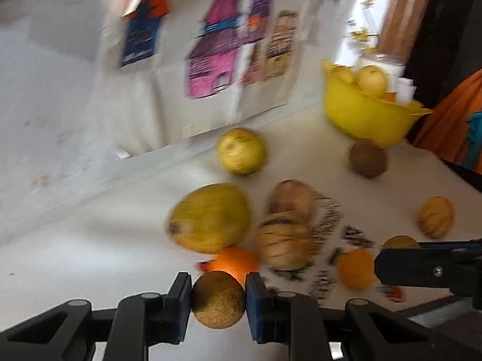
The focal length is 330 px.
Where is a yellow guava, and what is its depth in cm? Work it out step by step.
Pixel: (241, 151)
Endpoints: (217, 159), (266, 143)
Size in the image = sqrt((266 - 217)^2 + (159 - 143)^2) = 52 px
Real size ≈ 5.7 cm
Depth = focal length * real size / size in the image = 330 * 5.7 / 52 = 36.2 cm
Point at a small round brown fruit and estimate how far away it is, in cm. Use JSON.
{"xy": [218, 300], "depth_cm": 13.6}
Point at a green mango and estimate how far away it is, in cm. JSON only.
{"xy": [209, 217], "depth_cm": 23.6}
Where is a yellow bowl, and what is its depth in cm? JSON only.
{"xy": [366, 114], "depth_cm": 49.3}
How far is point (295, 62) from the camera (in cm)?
47.5
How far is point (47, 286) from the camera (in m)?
0.202
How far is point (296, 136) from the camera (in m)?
0.497
